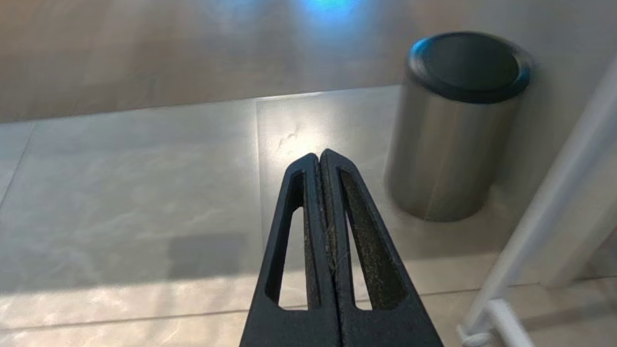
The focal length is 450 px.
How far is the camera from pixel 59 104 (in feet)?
3.83

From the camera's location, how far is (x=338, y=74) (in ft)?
4.04

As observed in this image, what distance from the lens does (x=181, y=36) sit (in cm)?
137.2

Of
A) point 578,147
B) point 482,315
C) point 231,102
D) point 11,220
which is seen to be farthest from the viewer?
point 231,102

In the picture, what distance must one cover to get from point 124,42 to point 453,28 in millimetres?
1001

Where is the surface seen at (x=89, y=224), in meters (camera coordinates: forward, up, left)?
(0.913, -0.109, 0.461)

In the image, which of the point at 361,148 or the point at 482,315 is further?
the point at 361,148

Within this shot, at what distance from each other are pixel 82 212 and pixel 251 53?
2.149 ft

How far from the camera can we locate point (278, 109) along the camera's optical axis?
1138 mm

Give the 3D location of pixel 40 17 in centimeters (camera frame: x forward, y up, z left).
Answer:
(146.9, 52.7, 90.4)

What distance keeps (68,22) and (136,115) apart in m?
0.59

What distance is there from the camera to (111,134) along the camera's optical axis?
3.569 feet

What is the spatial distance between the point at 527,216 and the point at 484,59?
14.45 inches

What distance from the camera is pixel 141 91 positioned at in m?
1.20

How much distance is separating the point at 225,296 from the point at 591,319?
63.0cm

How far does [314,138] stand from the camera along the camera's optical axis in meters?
1.07

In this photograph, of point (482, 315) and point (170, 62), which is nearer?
point (482, 315)

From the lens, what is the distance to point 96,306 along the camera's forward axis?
791mm

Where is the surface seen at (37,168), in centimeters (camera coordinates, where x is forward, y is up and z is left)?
(101.6, 1.1, 63.9)

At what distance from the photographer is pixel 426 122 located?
2.526 feet

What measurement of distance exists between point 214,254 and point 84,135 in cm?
50.8

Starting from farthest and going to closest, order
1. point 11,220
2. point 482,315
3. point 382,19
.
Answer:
1. point 382,19
2. point 11,220
3. point 482,315

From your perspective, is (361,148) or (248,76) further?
(248,76)
